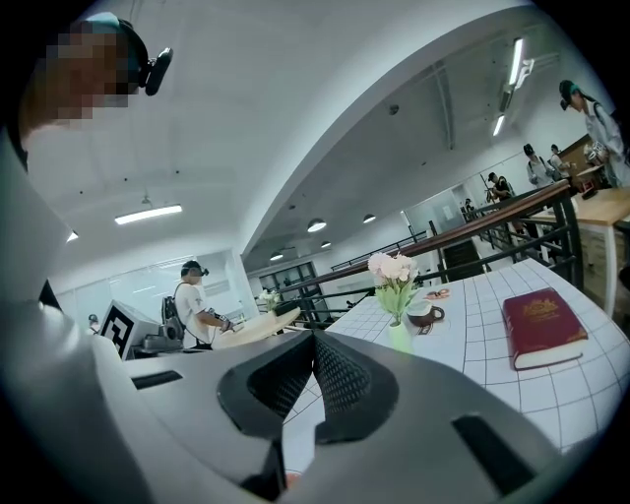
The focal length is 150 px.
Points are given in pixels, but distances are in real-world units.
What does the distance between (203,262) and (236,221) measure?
1.284 metres

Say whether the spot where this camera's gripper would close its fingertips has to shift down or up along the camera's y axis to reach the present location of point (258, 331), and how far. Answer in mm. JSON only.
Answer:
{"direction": "down", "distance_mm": 632}

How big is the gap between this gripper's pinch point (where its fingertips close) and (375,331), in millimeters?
553

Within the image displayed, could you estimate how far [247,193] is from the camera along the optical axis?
257.0cm

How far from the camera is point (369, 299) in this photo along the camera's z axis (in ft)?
3.041

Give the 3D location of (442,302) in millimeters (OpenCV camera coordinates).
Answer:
(526, 203, 482)

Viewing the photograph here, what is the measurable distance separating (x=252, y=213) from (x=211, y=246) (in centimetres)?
157.5

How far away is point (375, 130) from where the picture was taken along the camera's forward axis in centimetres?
246.0

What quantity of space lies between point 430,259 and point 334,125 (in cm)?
430.2

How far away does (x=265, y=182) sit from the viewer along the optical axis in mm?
1996

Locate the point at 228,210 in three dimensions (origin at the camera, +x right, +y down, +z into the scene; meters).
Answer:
(-2.198, -1.112, 3.436)

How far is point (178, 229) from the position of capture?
268.1 centimetres

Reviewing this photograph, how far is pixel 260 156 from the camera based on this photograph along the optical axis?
195.8cm

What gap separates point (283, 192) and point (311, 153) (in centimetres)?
64.6

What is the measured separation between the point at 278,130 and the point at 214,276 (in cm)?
335.5

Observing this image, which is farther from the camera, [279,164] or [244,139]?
[244,139]

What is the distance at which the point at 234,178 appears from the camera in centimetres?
273.2

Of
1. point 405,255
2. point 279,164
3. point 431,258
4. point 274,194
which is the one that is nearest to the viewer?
point 405,255

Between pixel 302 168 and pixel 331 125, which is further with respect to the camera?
pixel 302 168

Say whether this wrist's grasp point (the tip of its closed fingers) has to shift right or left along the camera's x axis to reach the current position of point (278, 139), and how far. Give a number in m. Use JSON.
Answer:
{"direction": "left", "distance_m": 0.455}

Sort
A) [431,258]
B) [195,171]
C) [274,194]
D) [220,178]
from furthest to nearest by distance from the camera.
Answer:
[431,258] > [220,178] > [195,171] > [274,194]

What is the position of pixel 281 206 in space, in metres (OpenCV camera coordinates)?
(-0.485, -0.686, 2.076)

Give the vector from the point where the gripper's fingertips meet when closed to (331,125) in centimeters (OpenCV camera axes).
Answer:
(14.9, -113.3, 91.5)

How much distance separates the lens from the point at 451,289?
52.9 centimetres

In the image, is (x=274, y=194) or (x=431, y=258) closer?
(x=274, y=194)

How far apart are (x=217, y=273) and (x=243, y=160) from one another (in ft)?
8.615

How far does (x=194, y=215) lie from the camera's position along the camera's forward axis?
291.0 cm
